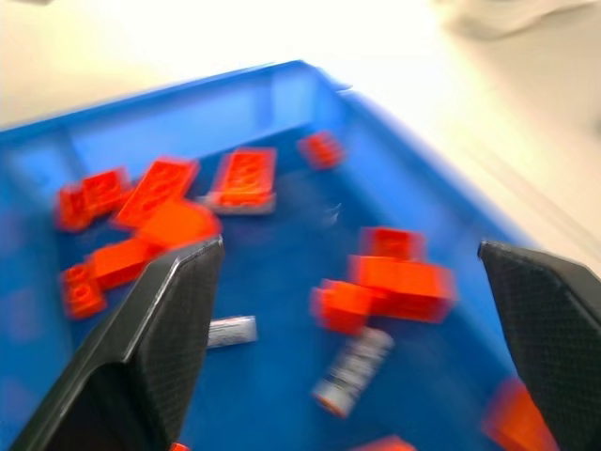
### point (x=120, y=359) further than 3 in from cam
Nope.

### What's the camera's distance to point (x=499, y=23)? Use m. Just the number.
0.45

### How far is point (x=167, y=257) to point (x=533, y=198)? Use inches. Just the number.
11

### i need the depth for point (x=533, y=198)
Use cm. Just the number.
27

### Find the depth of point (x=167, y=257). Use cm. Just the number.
8

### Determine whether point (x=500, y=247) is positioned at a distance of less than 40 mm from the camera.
Nope.

